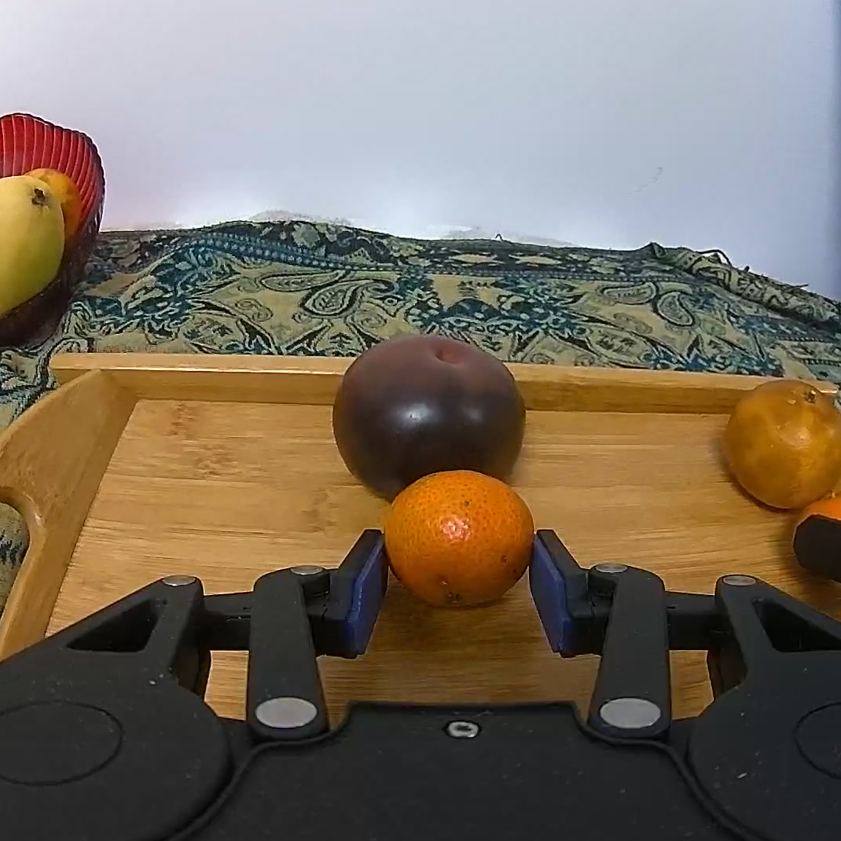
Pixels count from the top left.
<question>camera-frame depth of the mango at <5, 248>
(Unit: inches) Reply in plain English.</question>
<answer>9.1 inches, roughly.</answer>
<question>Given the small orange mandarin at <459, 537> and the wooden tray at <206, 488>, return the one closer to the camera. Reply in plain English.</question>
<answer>The small orange mandarin, by the look of it.</answer>
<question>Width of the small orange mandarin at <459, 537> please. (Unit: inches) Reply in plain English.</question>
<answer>Just about 1.4 inches.</answer>
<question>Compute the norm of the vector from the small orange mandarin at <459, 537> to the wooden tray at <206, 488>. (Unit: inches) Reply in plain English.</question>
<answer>Best guess: 4.3 inches.</answer>
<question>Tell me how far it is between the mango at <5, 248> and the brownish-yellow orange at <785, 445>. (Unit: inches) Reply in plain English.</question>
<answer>14.7 inches</answer>
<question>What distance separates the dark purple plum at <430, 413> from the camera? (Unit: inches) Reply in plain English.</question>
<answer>Roughly 7.1 inches from the viewpoint.</answer>
